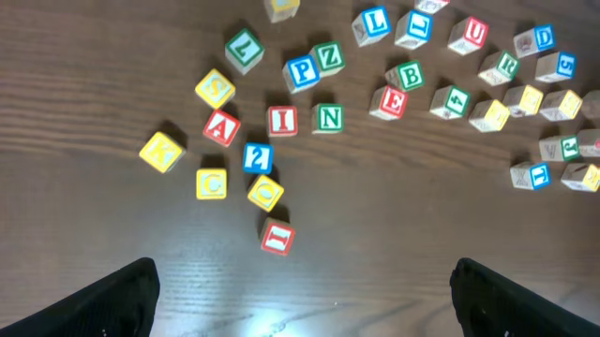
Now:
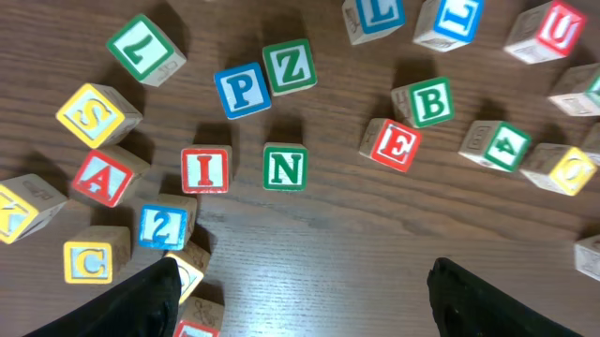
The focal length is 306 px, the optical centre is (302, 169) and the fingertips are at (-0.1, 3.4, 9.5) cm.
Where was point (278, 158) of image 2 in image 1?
[326, 111]
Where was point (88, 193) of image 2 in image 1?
[212, 137]
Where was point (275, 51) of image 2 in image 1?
[320, 47]
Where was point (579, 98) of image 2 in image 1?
[493, 71]
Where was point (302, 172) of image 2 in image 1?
[340, 120]
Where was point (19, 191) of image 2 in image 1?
[168, 138]
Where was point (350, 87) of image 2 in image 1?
[360, 72]
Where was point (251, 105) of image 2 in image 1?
[308, 79]
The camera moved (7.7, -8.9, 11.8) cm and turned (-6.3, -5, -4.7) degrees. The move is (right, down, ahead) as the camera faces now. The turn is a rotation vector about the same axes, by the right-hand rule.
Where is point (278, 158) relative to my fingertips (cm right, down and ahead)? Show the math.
In image 1: (326, 111)
Lens distortion: small
Without the rotation = (326, 111) rotated by (6.3, 5, 4.7) degrees = (360, 78)
Shift in x = 360 − 278 = 82 px
Pixels from centre = 360 − 302 = 58 px
Depth = (focal length × move right − pixels from centre × move ahead) ÷ shift = (306 × 7.7 − 58 × 11.8) ÷ 82 = (2356.2 − 684.4) ÷ 82 = 1671.8 ÷ 82 = 20.4 cm
Right of the camera = (x − centre x) × depth ÷ focal length = (278 − 302) × 20.4 ÷ 306 = -1.6 cm
Down from the camera = (y − centre y) × depth ÷ focal length = (158 − 169) × 20.4 ÷ 306 = -0.7 cm
From the fingertips = (right, down, depth) − fingertips = (-1.6, -0.7, 20.4) − (-0.1, 3.4, 9.5) = (-1.5, -4.1, 10.9) cm
Between the fingers? no
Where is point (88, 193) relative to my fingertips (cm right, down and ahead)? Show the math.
In image 1: (212, 137)
Lens distortion: small
Without the rotation = (212, 137) rotated by (6.3, 5, 4.7) degrees = (243, 97)
Shift in x = 243 − 88 = 155 px
Pixels from centre = 243 − 302 = -59 px
Depth = (focal length × move right − pixels from centre × move ahead) ÷ shift = (306 × 7.7 − (-59) × 11.8) ÷ 155 = (2356.2 − (-696.2)) ÷ 155 = 3052.4 ÷ 155 = 19.7 cm
Right of the camera ≈ -14.0 cm
Down from the camera ≈ 1.6 cm
From the fingertips = (right, down, depth) − fingertips = (-14.0, 1.6, 19.7) − (-0.1, 3.4, 9.5) = (-13.9, -1.8, 10.2) cm
Between the fingers? no
